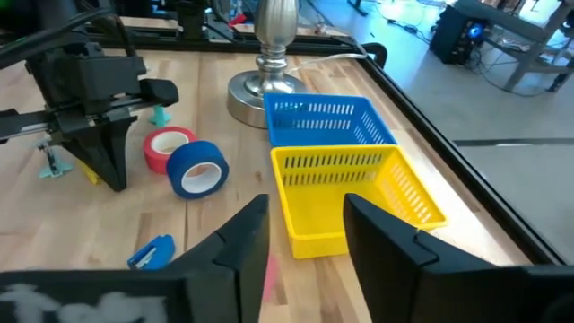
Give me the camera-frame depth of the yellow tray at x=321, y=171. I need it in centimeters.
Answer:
34.0
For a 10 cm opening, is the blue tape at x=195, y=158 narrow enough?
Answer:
Yes
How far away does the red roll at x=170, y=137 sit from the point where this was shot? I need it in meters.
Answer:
0.360
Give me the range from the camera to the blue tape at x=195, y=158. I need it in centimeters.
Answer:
28.7
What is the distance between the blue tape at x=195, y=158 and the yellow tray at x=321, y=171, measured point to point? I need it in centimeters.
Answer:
14.1
